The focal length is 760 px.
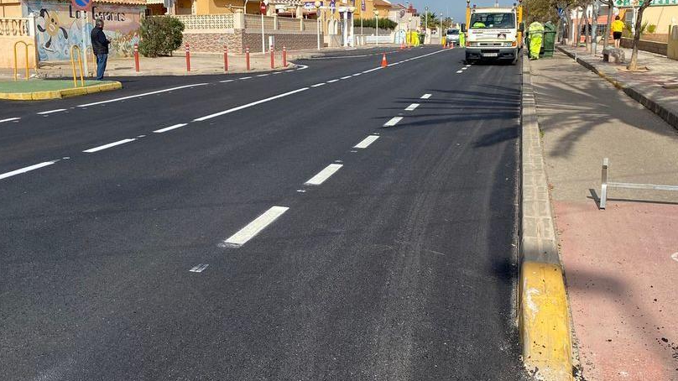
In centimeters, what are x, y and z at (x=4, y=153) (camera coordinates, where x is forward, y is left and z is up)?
(1002, 444, 50)

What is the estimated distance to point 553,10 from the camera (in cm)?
6721

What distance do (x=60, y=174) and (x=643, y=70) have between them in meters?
22.7

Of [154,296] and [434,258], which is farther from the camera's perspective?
[434,258]

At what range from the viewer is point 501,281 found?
16.8 ft

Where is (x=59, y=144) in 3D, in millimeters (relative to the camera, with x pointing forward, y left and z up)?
(10777, 4001, 655)

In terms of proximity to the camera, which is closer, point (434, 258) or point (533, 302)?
point (533, 302)

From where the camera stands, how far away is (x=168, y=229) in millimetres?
6251

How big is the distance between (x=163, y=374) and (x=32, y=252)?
7.85ft

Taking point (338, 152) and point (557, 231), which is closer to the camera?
point (557, 231)

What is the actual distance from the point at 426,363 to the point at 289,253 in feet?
6.51

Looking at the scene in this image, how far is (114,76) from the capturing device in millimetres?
27450

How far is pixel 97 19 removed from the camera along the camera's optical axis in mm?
24046

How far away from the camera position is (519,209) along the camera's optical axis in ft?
23.2

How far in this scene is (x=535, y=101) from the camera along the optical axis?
16798 mm

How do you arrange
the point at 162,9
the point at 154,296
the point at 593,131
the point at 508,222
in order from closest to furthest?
1. the point at 154,296
2. the point at 508,222
3. the point at 593,131
4. the point at 162,9

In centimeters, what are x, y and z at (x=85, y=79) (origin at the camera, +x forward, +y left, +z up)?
(2456, 830, 364)

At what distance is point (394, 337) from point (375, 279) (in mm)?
962

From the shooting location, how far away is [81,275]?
509 cm

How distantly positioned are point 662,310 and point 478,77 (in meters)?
22.3

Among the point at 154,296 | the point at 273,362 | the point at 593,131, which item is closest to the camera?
the point at 273,362

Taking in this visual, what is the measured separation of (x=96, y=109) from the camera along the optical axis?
1580 cm

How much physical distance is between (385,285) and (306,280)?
52 centimetres
